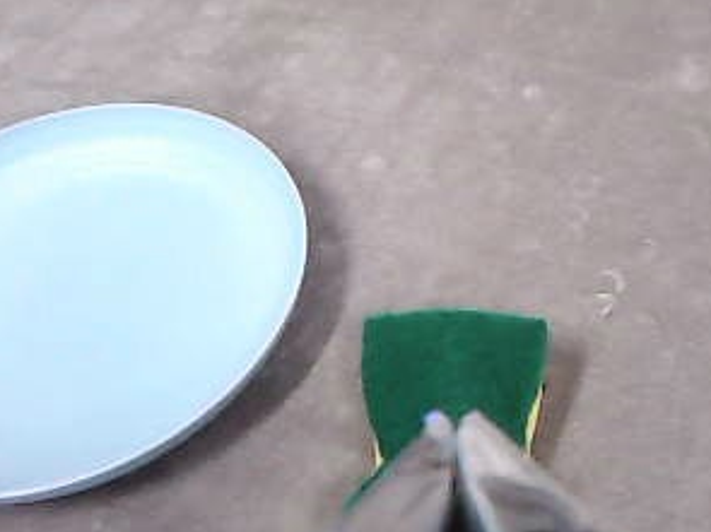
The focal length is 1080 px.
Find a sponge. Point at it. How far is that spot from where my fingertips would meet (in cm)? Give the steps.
Where the fingertips would meet: pixel (457, 451), depth: about 13.4 cm
Sponge: pixel (456, 364), depth: about 37.6 cm
Forward = object depth - fingertip depth = 37.6 - 13.4 = 24.2 cm
Right of the fingertips: about 0.0 cm
Down from the fingertips: about 1.7 cm
Total distance = sqrt(forward^2 + right^2 + down^2) = sqrt(24.2^2 + 0.0^2 + 1.7^2) = 24.3 cm
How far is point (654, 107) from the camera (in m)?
0.500
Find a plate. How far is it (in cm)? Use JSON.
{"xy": [56, 304], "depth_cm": 44.7}
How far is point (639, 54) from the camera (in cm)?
52.6
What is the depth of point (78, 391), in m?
0.417
